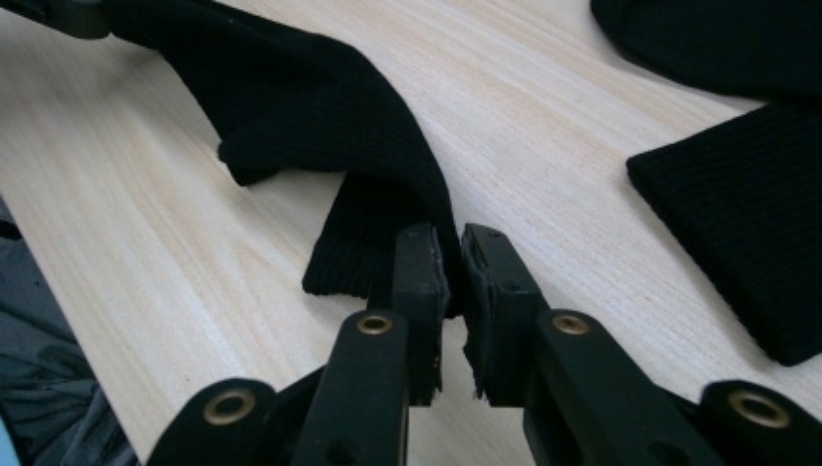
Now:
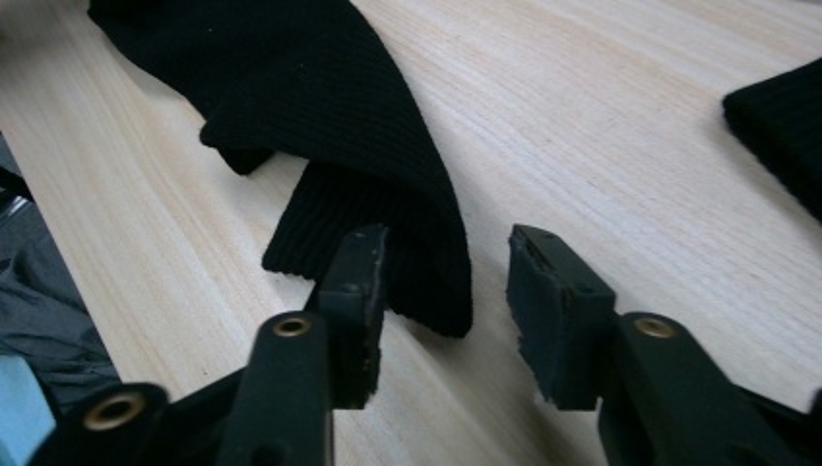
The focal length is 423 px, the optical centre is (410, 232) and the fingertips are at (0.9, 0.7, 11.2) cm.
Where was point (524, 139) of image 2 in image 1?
[476, 182]
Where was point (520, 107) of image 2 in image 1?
[473, 156]
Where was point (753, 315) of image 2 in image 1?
[645, 328]
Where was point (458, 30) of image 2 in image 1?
[424, 87]
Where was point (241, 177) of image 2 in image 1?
[230, 201]
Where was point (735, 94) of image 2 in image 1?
[636, 157]
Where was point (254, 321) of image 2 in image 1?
[237, 334]
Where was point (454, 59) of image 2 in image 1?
[420, 111]
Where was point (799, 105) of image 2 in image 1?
[679, 170]
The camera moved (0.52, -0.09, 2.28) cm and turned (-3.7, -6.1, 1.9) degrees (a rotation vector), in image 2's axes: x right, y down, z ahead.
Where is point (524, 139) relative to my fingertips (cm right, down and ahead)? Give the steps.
Match in image 1: (476, 182)
Lens distortion: small
With the camera's turn undone = (476, 182) rotated by (3.7, 6.1, -1.9) degrees = (522, 150)
Parallax in y = 150 - 139 = 11 px
Pixels from centre = 150 - 232 = -82 px
Depth = (focal length * move down - pixels from centre * move ahead) / parallax = (423 * (-0.09) - (-82) * 2.28) / 11 = (-38.07 - (-186.96)) / 11 = 148.89 / 11 = 13.5 cm
Right of the camera = (x - centre x) * depth / focal length = (524 - 410) * 13.5 / 423 = 3.6 cm
Down from the camera = (y - centre y) * depth / focal length = (139 - 232) * 13.5 / 423 = -3.0 cm
Offset = (right, down, depth) - fingertips = (3.6, -3.0, 13.5) - (0.9, 0.7, 11.2) = (2.7, -3.7, 2.3) cm
Is that point where the fingertips would close? no
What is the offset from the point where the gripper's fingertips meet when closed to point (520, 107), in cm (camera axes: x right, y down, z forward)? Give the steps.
Match in image 1: (473, 156)
Lens distortion: small
With the camera's turn undone = (473, 156) rotated by (3.7, 6.1, -1.9) degrees = (518, 123)
Parallax in y = 123 - 107 = 16 px
Pixels from centre = 123 - 232 = -109 px
Depth = (focal length * move down - pixels from centre * move ahead) / parallax = (423 * (-0.09) - (-109) * 2.28) / 16 = (-38.07 - (-248.52)) / 16 = 210.45 / 16 = 13.2 cm
Right of the camera = (x - centre x) * depth / focal length = (520 - 410) * 13.2 / 423 = 3.4 cm
Down from the camera = (y - centre y) * depth / focal length = (107 - 232) * 13.2 / 423 = -3.9 cm
Offset = (right, down, depth) - fingertips = (3.4, -3.9, 13.2) - (0.9, 0.7, 11.2) = (2.5, -4.6, 2.0) cm
Is that point where the fingertips would close? no
